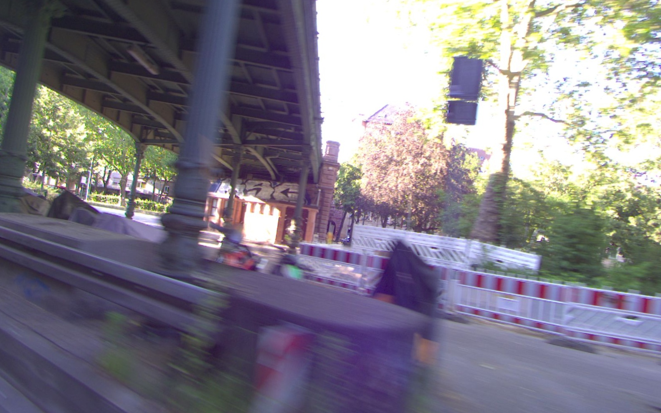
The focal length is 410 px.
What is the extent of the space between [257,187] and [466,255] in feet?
77.8

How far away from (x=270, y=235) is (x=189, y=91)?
24455mm

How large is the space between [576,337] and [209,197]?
6758 mm

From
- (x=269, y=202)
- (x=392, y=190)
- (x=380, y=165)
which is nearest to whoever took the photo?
(x=269, y=202)

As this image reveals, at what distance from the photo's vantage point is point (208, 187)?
3.79 m

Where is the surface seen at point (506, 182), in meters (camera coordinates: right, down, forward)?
(6.19, -0.80, 14.14)

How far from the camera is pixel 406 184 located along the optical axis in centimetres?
3331

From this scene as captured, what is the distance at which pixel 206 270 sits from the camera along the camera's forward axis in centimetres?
445

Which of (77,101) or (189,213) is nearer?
(189,213)

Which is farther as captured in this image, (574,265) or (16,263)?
(574,265)

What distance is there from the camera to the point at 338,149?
30.6 m

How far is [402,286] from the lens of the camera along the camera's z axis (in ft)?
13.0

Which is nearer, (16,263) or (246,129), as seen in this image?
(16,263)

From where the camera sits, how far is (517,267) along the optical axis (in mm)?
11030

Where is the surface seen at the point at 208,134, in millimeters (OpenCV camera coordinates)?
(-1075, -616, 3763)

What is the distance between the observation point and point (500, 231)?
14112 mm

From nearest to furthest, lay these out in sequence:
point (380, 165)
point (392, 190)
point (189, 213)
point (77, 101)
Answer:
point (189, 213) → point (77, 101) → point (392, 190) → point (380, 165)

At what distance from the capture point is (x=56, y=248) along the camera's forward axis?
4.05m

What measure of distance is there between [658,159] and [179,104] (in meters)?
38.6

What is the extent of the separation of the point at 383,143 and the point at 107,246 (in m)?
38.4

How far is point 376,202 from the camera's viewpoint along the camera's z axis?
39.0m

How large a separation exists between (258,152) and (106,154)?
1394 inches

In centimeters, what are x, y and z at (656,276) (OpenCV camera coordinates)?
(953, 197, 1136)
